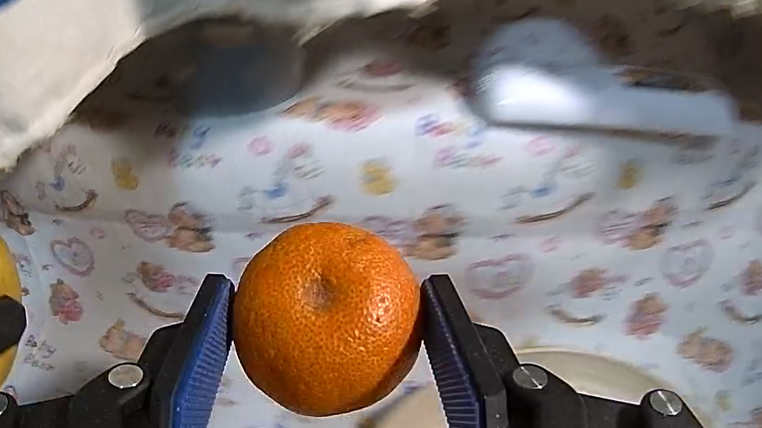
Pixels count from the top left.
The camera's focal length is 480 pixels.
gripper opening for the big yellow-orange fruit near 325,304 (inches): 1.7
